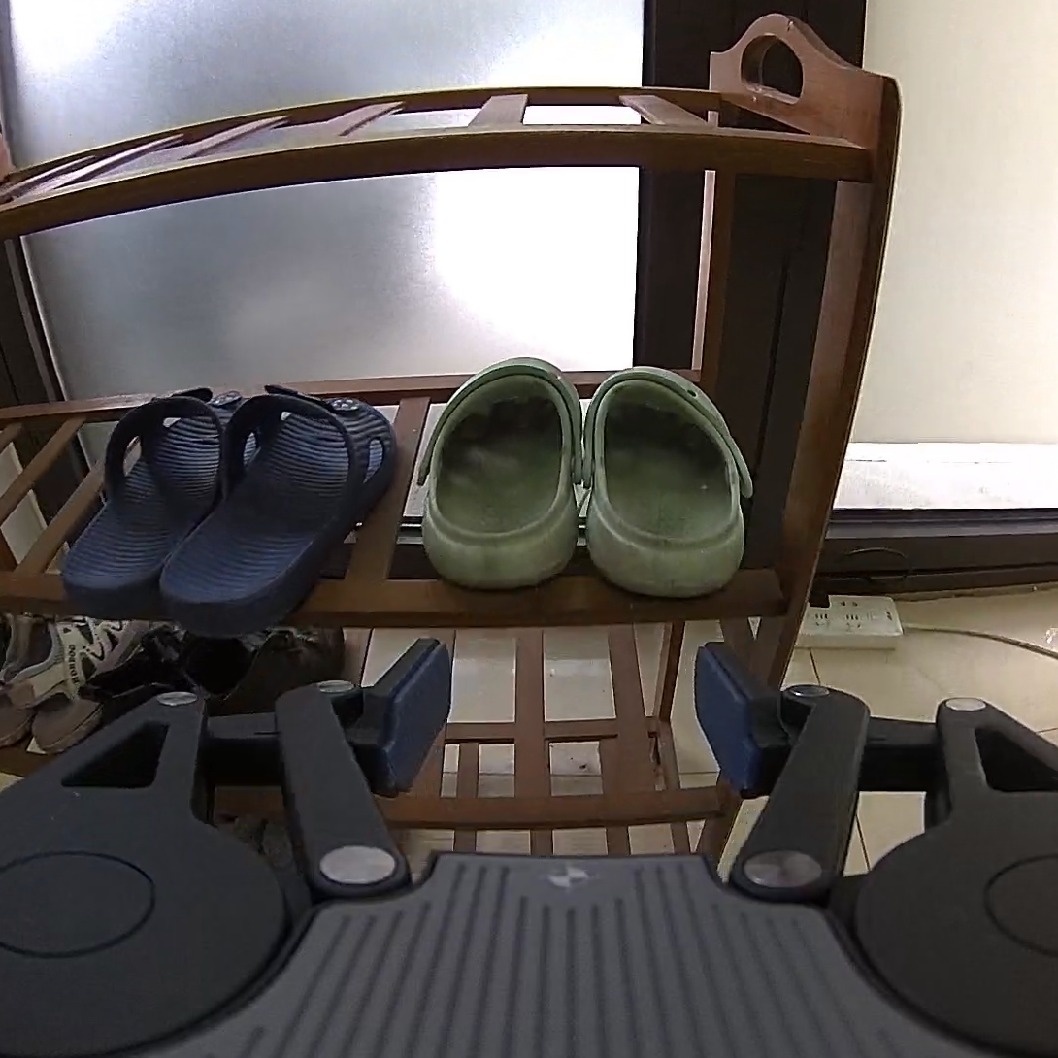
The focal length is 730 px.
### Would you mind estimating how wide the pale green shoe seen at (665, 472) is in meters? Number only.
0.076

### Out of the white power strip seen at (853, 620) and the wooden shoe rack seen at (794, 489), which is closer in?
wooden shoe rack

